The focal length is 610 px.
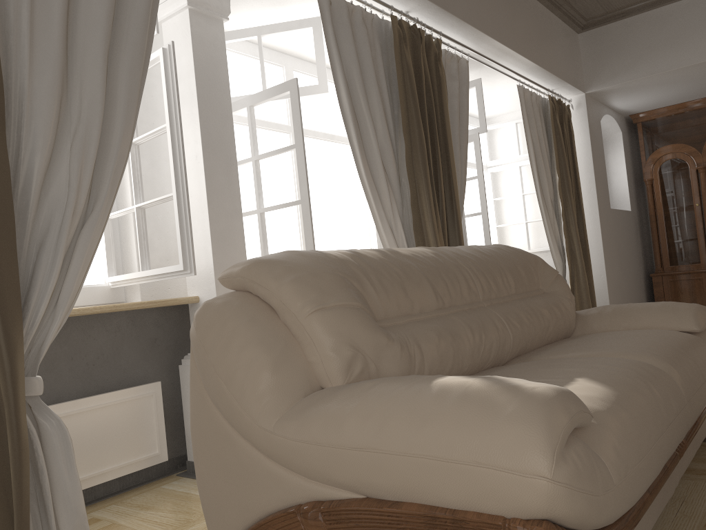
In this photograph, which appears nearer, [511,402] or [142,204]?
[511,402]

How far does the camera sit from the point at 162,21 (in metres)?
2.83

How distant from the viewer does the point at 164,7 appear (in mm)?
2789

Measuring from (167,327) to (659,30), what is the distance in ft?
15.7

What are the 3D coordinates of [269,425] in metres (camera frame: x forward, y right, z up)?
(1.40, -0.19, -0.37)

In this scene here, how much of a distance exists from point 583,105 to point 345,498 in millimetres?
5235

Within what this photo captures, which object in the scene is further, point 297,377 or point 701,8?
point 701,8

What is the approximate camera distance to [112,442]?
2512mm

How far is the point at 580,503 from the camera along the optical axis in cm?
104

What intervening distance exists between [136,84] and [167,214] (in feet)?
3.27

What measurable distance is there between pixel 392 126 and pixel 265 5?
0.93 metres

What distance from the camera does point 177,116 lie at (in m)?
2.37

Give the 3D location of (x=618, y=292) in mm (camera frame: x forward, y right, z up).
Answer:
(5845, 2541, -267)

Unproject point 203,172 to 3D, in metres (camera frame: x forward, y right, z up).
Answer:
(2.71, -0.67, 0.41)

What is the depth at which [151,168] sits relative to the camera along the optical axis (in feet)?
9.58

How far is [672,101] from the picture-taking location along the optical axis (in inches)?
248

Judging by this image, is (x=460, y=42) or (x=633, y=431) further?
(x=460, y=42)

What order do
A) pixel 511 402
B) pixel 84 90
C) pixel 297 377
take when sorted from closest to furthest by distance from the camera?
pixel 511 402
pixel 297 377
pixel 84 90

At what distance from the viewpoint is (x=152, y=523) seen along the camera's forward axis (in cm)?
220

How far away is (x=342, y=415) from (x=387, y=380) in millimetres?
130

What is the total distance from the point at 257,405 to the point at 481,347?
0.83 metres

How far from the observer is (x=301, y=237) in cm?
388

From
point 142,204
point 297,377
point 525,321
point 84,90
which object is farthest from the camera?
point 142,204
